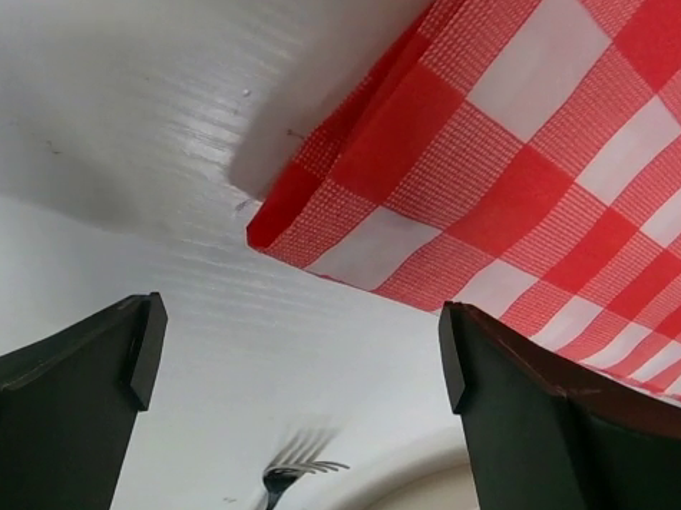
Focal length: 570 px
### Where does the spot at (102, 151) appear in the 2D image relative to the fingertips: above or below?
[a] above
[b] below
a

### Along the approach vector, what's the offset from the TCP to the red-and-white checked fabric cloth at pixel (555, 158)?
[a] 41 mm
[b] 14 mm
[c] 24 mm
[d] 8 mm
a

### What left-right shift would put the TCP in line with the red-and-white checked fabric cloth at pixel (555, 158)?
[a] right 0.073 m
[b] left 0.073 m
a

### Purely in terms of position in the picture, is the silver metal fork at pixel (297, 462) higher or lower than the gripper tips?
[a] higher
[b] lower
b

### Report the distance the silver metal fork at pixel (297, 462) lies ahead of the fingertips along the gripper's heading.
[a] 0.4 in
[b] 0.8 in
b

